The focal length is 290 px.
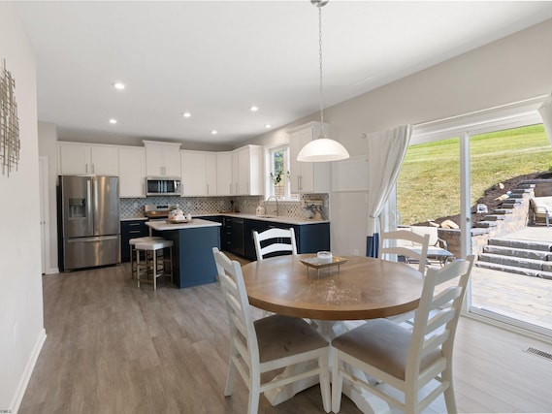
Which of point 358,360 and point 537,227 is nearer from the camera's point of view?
point 358,360

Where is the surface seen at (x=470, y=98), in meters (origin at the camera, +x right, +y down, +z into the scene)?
(1.88, -1.05, 2.80)

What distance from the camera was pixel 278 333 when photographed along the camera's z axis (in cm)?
170

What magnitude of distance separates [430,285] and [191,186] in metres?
6.16

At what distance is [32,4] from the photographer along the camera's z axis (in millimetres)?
2074

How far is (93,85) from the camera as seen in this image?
11.5ft

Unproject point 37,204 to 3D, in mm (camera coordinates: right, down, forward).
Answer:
(-2133, -25, 2651)

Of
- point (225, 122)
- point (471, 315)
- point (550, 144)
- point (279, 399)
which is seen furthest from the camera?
point (225, 122)

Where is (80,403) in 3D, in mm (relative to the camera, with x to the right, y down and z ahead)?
(-1199, 1207, 1812)

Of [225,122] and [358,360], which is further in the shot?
[225,122]

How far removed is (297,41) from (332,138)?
6.71 feet

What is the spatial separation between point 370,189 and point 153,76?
288 centimetres

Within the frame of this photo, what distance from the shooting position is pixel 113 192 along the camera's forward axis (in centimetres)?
540

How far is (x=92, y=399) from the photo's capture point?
1.85 metres

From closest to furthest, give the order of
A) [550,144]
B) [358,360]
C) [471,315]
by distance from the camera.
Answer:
[358,360] < [550,144] < [471,315]

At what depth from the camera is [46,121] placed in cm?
500

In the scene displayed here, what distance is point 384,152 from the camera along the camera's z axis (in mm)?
3523

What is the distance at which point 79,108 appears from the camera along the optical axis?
14.2 feet

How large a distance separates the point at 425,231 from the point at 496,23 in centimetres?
207

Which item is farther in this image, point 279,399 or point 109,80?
point 109,80

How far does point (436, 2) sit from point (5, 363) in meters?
3.57

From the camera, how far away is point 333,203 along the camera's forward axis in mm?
4513

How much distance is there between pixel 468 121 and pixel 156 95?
12.0 ft
